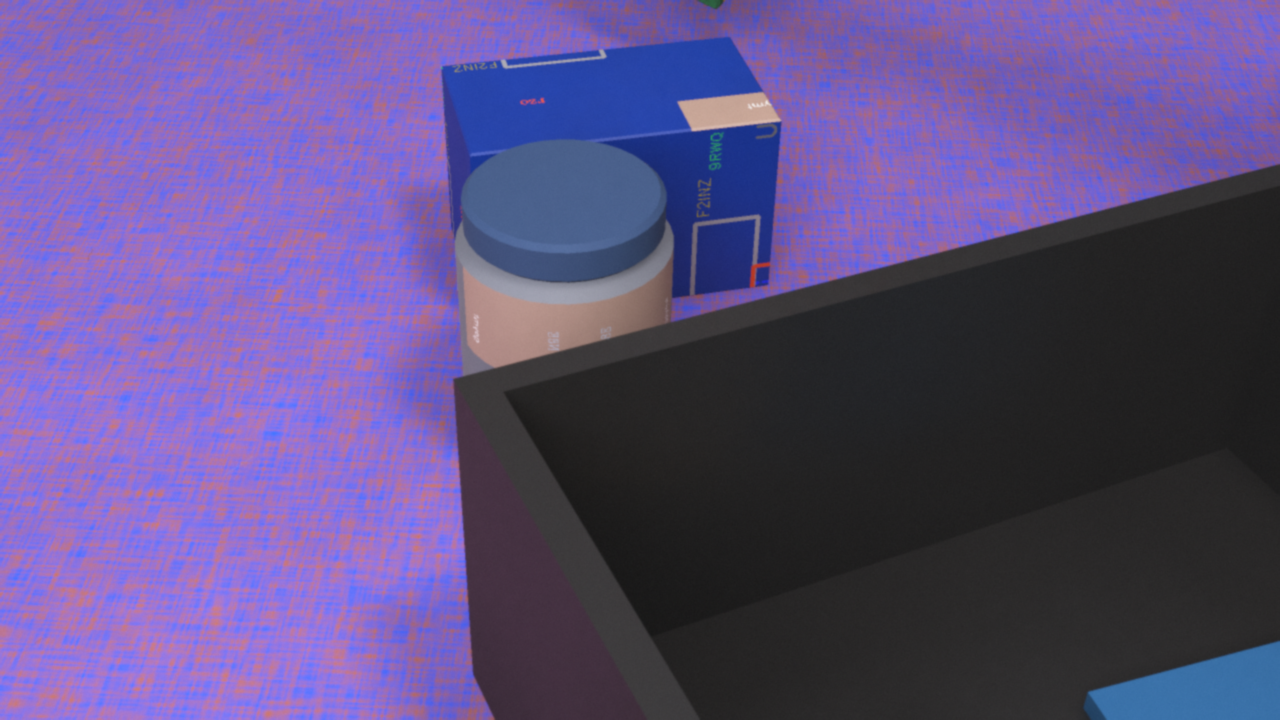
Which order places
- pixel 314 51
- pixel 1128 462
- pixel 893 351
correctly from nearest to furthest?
pixel 893 351
pixel 1128 462
pixel 314 51

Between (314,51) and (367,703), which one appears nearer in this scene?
(367,703)

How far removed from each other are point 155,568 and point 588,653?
0.23m

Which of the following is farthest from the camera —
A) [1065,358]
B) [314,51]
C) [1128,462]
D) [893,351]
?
[314,51]

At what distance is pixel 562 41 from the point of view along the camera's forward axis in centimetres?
85.6

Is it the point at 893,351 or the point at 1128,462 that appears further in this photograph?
the point at 1128,462

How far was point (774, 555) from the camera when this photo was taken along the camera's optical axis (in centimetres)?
53.6

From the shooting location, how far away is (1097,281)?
52.3 centimetres

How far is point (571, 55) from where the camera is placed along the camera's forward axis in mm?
678

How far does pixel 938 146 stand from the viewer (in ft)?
2.56

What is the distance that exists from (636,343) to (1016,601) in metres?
0.17

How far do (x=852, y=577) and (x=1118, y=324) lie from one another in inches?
4.74

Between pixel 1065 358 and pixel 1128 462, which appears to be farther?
pixel 1128 462

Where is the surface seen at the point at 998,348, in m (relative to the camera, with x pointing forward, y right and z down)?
(0.522, 0.113, -0.004)

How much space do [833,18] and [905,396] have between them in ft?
1.35

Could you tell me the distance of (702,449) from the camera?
0.49 metres

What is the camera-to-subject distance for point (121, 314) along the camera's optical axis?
2.190 feet

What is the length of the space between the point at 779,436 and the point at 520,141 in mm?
183

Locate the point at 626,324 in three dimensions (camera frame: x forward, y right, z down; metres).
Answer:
(0.552, -0.004, -0.012)

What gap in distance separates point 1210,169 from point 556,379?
0.44m

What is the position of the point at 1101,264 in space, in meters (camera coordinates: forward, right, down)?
(0.519, 0.144, -0.030)

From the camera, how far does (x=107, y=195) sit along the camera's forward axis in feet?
2.41

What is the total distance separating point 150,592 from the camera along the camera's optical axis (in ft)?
1.80
